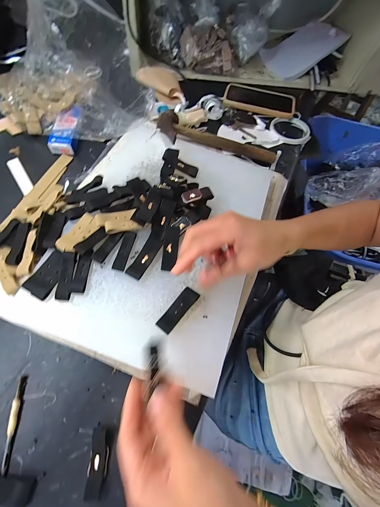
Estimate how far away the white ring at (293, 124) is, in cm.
51.2
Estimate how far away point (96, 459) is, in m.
0.245
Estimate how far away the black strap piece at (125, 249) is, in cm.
30.4
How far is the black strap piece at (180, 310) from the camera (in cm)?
28.0
